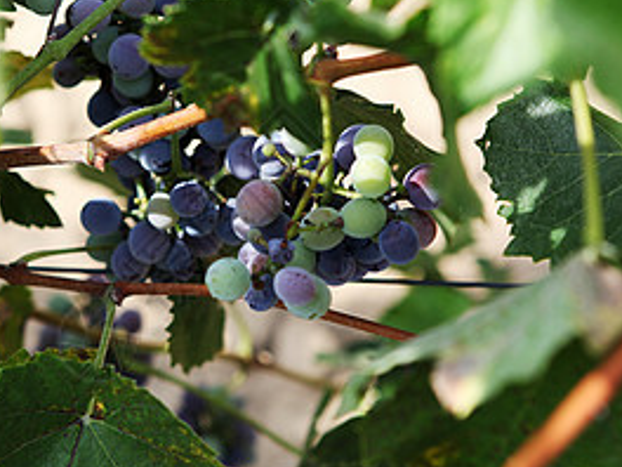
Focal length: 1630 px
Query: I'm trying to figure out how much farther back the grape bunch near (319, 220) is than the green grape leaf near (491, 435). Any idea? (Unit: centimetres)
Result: 10.0
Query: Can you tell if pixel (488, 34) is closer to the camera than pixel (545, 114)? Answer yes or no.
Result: Yes
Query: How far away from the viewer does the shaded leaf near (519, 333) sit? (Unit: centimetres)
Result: 45.9
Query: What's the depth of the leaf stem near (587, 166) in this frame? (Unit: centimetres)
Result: 48.6
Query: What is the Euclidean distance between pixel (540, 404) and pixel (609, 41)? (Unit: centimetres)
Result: 16.8
